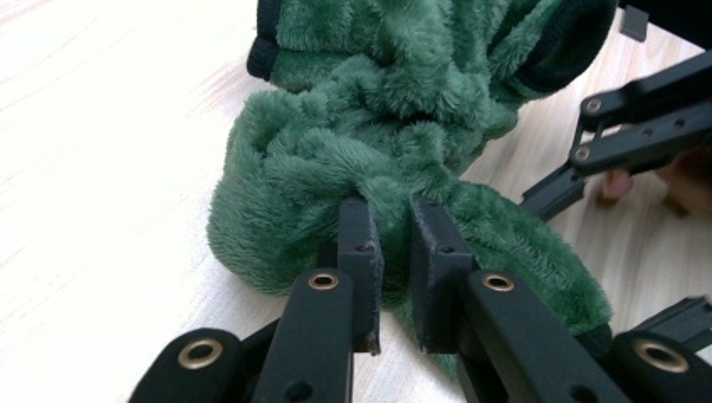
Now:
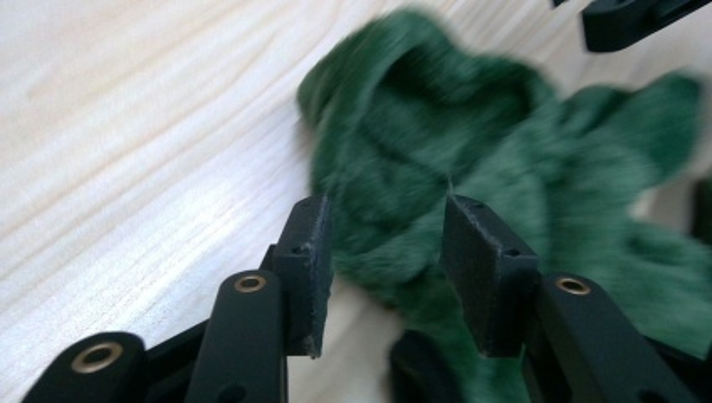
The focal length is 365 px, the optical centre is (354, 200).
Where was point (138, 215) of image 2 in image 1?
out of view
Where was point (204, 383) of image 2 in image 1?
on the gripper
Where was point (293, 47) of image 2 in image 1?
[115, 34]
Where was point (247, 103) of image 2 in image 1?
[59, 83]
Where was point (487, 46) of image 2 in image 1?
hidden
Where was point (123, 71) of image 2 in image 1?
out of view
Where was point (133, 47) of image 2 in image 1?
out of view
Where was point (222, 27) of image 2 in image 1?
[40, 19]
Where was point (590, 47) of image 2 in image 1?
moved
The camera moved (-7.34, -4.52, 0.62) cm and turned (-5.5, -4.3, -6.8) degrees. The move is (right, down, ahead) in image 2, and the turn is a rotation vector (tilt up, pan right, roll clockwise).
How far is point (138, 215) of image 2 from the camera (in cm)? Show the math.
Match in image 1: out of view, so can't triangulate
Estimated depth ≈ 15.0 cm
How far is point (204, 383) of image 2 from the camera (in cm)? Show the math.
Match in image 1: it moves with the camera, so can't triangulate
Estimated depth ≈ 4.9 cm
